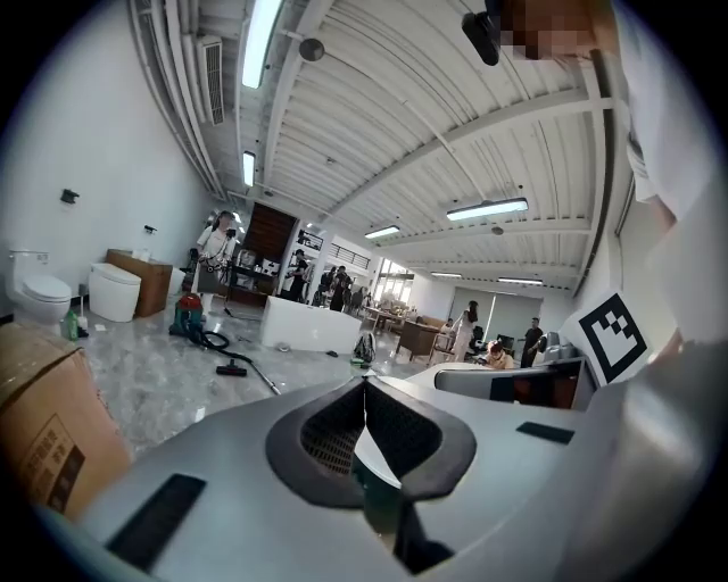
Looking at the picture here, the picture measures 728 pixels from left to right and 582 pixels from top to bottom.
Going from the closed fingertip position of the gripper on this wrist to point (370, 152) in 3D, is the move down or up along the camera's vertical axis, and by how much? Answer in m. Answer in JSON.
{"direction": "up", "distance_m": 2.027}

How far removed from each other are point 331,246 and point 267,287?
6.732 feet

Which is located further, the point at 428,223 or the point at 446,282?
the point at 446,282

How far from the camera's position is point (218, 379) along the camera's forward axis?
1.068 m

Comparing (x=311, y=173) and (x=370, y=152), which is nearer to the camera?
(x=370, y=152)

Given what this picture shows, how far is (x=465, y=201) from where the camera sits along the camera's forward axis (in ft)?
7.732

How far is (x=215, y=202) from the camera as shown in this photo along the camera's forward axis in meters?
3.881

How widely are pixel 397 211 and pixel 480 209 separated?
1.794 metres

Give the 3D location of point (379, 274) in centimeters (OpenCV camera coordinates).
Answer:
(51.4, -58.2, 508.6)

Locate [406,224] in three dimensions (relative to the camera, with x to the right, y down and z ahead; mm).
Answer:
(1045, -1635, 3817)

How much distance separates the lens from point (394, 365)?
2.814 meters

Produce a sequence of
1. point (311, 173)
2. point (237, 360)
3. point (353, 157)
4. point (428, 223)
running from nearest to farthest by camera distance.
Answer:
point (237, 360) < point (353, 157) < point (311, 173) < point (428, 223)

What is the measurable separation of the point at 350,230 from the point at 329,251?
863 millimetres

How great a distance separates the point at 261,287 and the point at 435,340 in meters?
4.451

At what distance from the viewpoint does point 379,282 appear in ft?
16.851

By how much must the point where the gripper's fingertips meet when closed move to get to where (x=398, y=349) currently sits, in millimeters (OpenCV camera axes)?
(791, 1162, 3517)

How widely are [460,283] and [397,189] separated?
3.963 metres

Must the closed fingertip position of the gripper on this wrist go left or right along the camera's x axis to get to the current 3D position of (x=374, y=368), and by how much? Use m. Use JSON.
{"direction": "right", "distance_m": 0.181}

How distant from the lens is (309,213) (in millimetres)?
4470

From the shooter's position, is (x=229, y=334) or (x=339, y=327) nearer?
(x=229, y=334)

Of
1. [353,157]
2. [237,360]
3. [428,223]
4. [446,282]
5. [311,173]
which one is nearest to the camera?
[237,360]

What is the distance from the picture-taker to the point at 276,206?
13.248ft

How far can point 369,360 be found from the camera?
2.647m

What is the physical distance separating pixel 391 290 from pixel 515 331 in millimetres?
4068

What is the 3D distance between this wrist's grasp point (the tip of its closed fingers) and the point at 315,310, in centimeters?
245.0

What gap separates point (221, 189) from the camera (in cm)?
317.1

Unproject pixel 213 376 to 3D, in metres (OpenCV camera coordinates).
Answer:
(-1.196, 0.668, 1.053)
